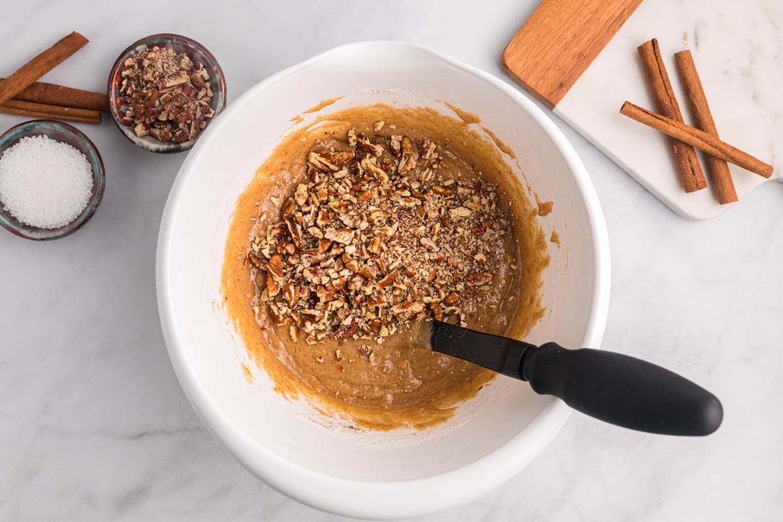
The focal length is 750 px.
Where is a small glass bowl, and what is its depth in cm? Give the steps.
Location: (177, 47)
Edge pixels: (120, 130), (204, 47)
Apparent size = √((204 - 120)² + (130 - 47)²) = 118 px
True size ≈ 6.7 cm
Depth = focal length × true size / apparent size = 750 × 6.7 / 118 = 42.6 cm
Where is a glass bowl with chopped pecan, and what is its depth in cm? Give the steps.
Location: (166, 91)
Edge pixels: (132, 140), (199, 43)
Apparent size = √((199 - 132)² + (140 - 43)²) = 118 px
True size ≈ 6.7 cm
Depth = focal length × true size / apparent size = 750 × 6.7 / 118 = 42.6 cm
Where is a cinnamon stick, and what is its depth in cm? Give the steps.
Location: (671, 112)
Edge pixels: (646, 42), (696, 190)
Apparent size = √((696 - 646)² + (190 - 42)²) = 156 px
True size ≈ 9.6 cm
Depth = focal length × true size / apparent size = 750 × 9.6 / 156 = 46.2 cm
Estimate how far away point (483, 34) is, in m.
0.46
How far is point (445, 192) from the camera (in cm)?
43.1
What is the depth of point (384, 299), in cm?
41.5
